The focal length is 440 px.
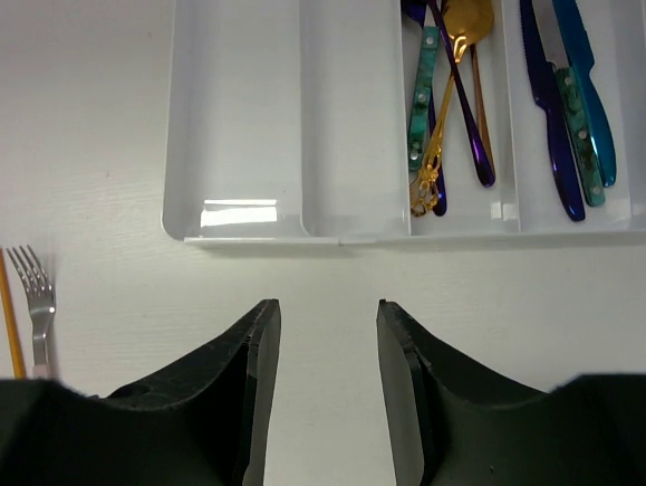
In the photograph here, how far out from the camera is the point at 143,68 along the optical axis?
390 millimetres

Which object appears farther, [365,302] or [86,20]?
[86,20]

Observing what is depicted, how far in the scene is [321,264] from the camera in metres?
0.36

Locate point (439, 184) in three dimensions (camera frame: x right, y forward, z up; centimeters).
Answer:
(9.2, 34.7, 4.6)

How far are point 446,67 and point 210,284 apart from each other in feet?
0.86

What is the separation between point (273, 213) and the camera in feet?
1.19

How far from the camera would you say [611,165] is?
1.111 ft

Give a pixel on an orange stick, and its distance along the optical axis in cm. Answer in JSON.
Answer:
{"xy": [7, 312], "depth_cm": 37.2}

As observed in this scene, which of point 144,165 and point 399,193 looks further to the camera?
point 144,165

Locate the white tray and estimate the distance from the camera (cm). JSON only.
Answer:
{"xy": [241, 105], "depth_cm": 37.6}

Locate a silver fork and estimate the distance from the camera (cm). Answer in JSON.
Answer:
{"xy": [35, 301], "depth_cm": 37.2}

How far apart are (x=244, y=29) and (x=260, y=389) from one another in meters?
0.36

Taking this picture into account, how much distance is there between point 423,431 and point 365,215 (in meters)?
0.29

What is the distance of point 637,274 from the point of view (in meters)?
0.34

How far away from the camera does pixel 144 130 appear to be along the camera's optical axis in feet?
1.26

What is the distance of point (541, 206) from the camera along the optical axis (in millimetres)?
342

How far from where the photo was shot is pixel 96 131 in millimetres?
387

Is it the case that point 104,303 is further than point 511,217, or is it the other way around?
point 104,303

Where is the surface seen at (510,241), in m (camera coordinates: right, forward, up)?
(0.150, 0.348, 0.001)

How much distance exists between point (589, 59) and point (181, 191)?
351 mm
